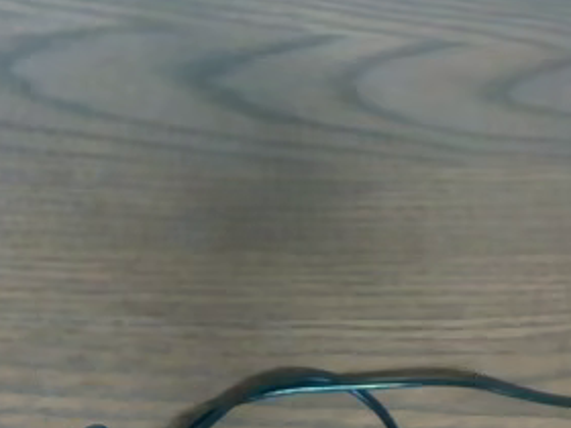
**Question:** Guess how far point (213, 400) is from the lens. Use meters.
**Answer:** 0.335m

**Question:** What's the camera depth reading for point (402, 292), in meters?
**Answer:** 0.372m

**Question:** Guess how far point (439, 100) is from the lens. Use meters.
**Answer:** 0.433m

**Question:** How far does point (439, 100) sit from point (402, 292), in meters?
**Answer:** 0.139m

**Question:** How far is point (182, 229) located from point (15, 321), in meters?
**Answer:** 0.094m

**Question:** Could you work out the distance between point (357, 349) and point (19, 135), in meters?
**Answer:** 0.220m

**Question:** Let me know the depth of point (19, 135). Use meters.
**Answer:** 0.383m

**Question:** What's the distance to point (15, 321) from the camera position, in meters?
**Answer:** 0.340m

